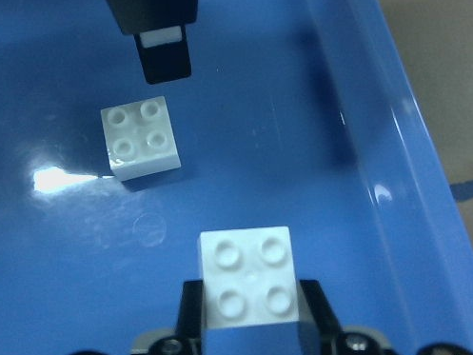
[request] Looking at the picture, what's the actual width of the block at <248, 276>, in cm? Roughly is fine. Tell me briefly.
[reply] The block at <248, 276> is approximately 3 centimetres in width.
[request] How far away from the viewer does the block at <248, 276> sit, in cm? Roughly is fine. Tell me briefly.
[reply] From the viewpoint of this photo, the block at <248, 276> is 15 centimetres away.
